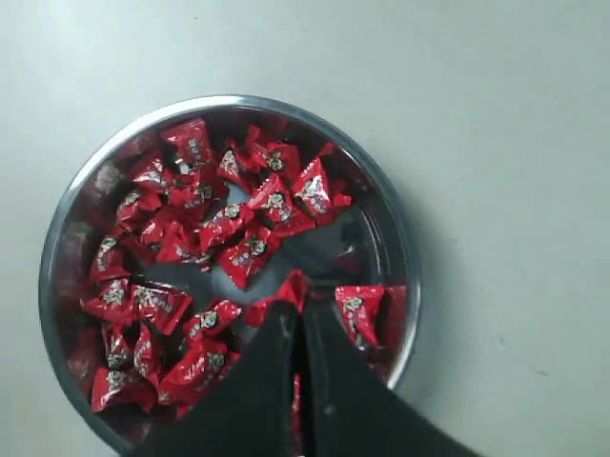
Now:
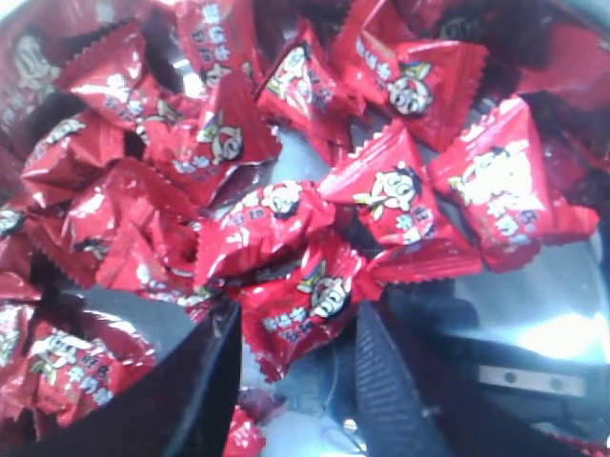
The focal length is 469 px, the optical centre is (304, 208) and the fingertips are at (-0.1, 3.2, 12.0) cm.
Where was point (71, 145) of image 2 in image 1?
[138, 204]
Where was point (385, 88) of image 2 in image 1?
[266, 162]
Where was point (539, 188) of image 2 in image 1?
[326, 191]
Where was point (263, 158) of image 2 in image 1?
[222, 196]
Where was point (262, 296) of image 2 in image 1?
[231, 252]
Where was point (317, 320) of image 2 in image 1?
[254, 256]
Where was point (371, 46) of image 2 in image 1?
[257, 147]
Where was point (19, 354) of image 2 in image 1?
[126, 298]
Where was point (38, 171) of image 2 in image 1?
[126, 217]
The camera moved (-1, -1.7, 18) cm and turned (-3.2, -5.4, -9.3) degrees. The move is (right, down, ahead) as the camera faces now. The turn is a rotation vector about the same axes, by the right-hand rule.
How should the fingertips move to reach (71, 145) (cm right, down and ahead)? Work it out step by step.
Match in image 1: (138, 204)
Lens distortion: small
Corrected for the turn = (138, 204) rotated by (3.2, 5.4, 9.3) degrees = (190, 156)
Shift in x = 190 - 71 = 119 px
Pixels from centre = 190 - 304 = -114 px
Depth = (focal length × move right - pixels from centre × move ahead) / shift = (469 × (-1) - (-114) × 18) / 119 = (-469 - (-2052)) / 119 = 1583 / 119 = 13.3 cm
Right of the camera = (x - centre x) × depth / focal length = (71 - 304) × 13.3 / 469 = -6.6 cm
Down from the camera = (y - centre y) × depth / focal length = (145 - 208) × 13.3 / 469 = -1.8 cm
Offset = (right, down, depth) - fingertips = (-6.6, -1.8, 13.3) - (-0.1, 3.2, 12.0) = (-6.5, -5.0, 1.3) cm
Between the fingers? no
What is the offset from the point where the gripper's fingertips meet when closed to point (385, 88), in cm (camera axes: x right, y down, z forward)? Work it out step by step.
Match in image 1: (266, 162)
Lens distortion: small
Corrected for the turn = (266, 162) rotated by (3.2, 5.4, 9.3) degrees = (320, 134)
Shift in x = 320 - 385 = -65 px
Pixels from centre = 320 - 304 = 16 px
Depth = (focal length × move right - pixels from centre × move ahead) / shift = (469 × (-1) - 16 × 18) / (-65) = (-469 - 288) / (-65) = -757 / (-65) = 11.6 cm
Right of the camera = (x - centre x) × depth / focal length = (385 - 304) × 11.6 / 469 = 2.0 cm
Down from the camera = (y - centre y) × depth / focal length = (88 - 208) × 11.6 / 469 = -3.0 cm
Offset = (right, down, depth) - fingertips = (2.0, -3.0, 11.6) - (-0.1, 3.2, 12.0) = (2.1, -6.2, -0.4) cm
Between the fingers? no
